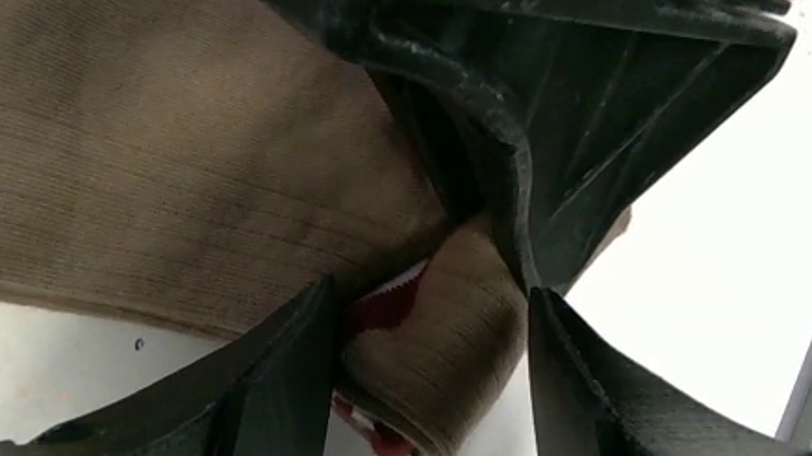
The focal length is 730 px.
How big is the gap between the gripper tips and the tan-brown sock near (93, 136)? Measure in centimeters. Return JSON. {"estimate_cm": 7.8}
